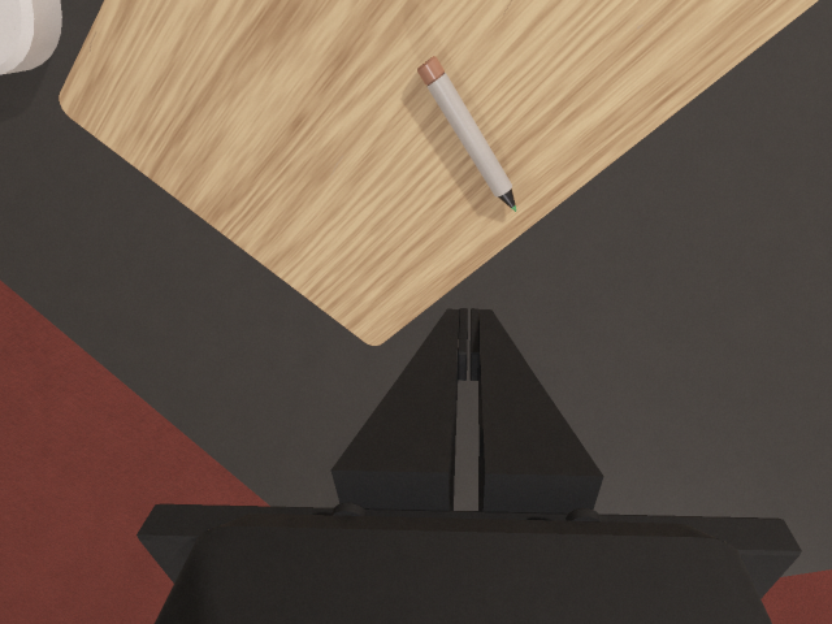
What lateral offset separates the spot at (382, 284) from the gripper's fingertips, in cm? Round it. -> left 6 centimetres
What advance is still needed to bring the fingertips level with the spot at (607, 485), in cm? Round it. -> 15 centimetres
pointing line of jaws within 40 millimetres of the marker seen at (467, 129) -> yes
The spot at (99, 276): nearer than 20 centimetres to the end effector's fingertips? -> no
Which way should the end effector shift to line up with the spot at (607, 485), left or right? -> right
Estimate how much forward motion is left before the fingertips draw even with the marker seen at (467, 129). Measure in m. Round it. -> 0.15 metres
